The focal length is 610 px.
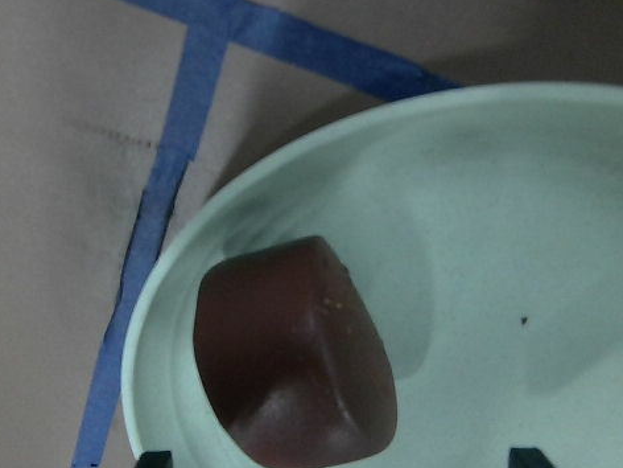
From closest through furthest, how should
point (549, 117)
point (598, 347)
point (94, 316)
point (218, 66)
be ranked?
point (549, 117) < point (218, 66) < point (598, 347) < point (94, 316)

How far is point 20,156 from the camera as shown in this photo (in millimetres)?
165

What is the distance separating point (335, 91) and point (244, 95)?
22 mm

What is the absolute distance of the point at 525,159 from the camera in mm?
143

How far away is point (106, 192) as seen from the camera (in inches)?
6.56

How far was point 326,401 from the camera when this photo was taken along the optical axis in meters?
0.135

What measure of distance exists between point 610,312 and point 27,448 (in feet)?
0.670

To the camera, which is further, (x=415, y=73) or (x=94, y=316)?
(x=94, y=316)

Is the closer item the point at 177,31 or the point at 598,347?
the point at 177,31

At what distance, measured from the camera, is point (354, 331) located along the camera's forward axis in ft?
0.470

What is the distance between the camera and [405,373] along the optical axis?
0.590 ft

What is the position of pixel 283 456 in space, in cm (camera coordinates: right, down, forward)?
(-0.7, 5.3, 14.5)

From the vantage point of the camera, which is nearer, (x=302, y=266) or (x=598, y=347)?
(x=302, y=266)

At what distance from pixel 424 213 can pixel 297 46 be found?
2.01 inches

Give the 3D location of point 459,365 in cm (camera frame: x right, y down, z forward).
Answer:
(4.3, 3.8, 17.6)

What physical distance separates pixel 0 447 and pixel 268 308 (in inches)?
6.12

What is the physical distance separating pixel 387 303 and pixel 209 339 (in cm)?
5.4

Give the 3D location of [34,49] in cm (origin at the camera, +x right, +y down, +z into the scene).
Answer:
(-6.8, -4.5, 15.0)

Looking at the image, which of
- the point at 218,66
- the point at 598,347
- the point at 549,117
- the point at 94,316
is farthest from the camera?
the point at 94,316

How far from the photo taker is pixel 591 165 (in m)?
0.141

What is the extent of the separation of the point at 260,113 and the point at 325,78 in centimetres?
1.8

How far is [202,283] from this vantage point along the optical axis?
14.6 cm

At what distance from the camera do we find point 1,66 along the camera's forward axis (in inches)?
6.02
